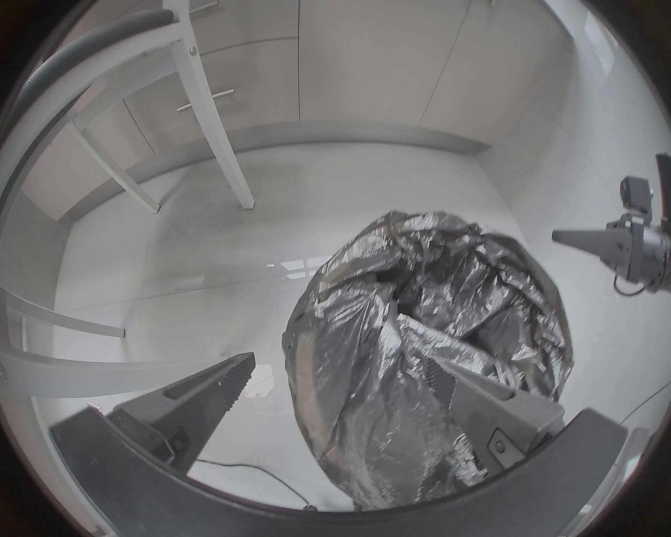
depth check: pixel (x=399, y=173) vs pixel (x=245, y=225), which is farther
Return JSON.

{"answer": "pixel (x=399, y=173)"}

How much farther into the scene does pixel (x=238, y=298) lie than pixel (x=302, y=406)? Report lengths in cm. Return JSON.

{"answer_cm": 25.6}

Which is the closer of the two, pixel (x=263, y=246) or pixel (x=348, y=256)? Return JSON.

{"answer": "pixel (x=348, y=256)"}

